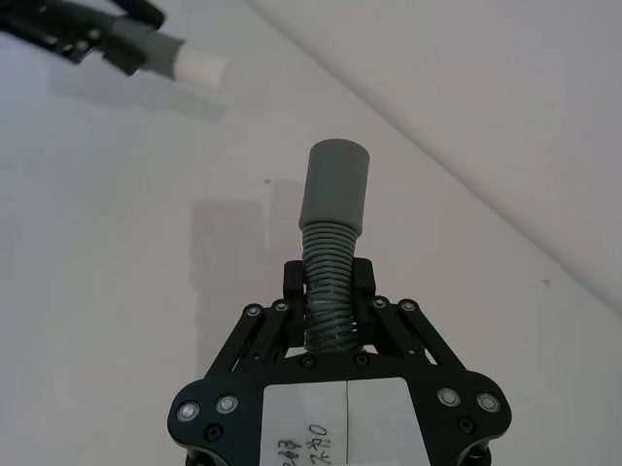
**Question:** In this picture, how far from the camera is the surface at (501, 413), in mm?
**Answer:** 100mm

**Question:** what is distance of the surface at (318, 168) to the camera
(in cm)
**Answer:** 16.8cm

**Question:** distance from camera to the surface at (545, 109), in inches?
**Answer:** 12.7in

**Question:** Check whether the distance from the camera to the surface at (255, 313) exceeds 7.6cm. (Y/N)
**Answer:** Y

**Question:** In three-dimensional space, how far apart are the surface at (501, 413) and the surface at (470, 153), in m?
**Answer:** 0.333m

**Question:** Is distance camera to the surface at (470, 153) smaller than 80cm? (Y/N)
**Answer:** Y

